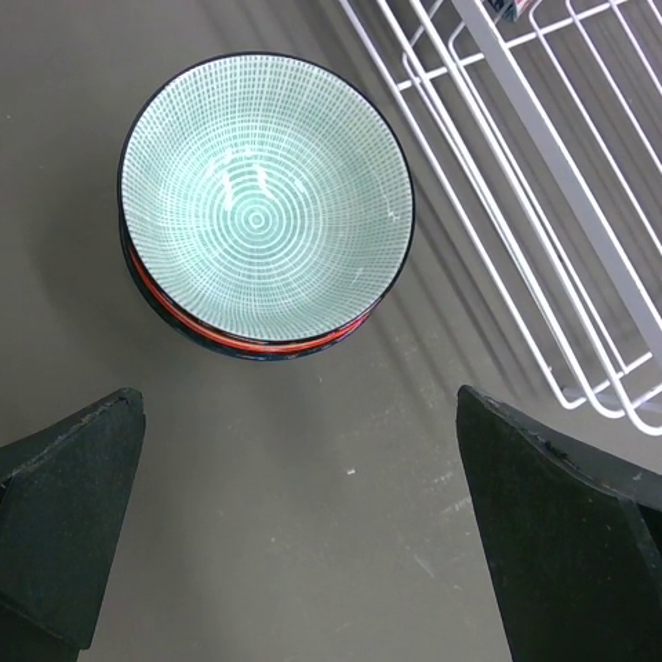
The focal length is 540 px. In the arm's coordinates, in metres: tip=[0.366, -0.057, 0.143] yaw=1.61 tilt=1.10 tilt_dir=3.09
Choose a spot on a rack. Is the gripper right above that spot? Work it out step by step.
Rack: at (573, 117)
Going straight down, the gripper lands at: (259, 424)
Gap right in the picture ≈ 0.183 m
Gap up in the picture ≈ 0.180 m
Picture right, in the arm's axes = (cos(yaw), sin(yaw)) = (cos(1.61), sin(1.61)) = (-0.039, 0.999)
Picture up, in the arm's axes = (-sin(yaw), cos(yaw)) = (-0.999, -0.039)
Move = gap right × picture right + gap up × picture up = 0.183 × (-0.039, 0.999) + 0.180 × (-0.999, -0.039) = (-0.187, 0.176) m
New position = tip + move = (0.366, -0.057) + (-0.187, 0.176) = (0.179, 0.119) m
Length of the move = √((-0.187)² + 0.176²) = 0.257 m
Lined up (within 0.02 m)? 0.257 ≥ 0.02, so no
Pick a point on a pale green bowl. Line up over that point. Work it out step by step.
Pale green bowl: at (266, 189)
Going straight down, the gripper lands at: (259, 424)
Gap right in the picture ≈ -0.003 m
Gap up in the picture ≈ 0.096 m
Picture right, in the arm's axes = (cos(yaw), sin(yaw)) = (cos(1.61), sin(1.61)) = (-0.039, 0.999)
Picture up, in the arm's axes = (-sin(yaw), cos(yaw)) = (-0.999, -0.039)
Move = gap right × picture right + gap up × picture up = -0.003 × (-0.039, 0.999) + 0.096 × (-0.999, -0.039) = (-0.096, -0.007) m
New position = tip + move = (0.366, -0.057) + (-0.096, -0.007) = (0.270, -0.064) m
Length of the move = √((-0.096)² + (-0.007)²) = 0.096 m
Lined up before moving (within 0.02 m)? 0.096 ≥ 0.02, so no
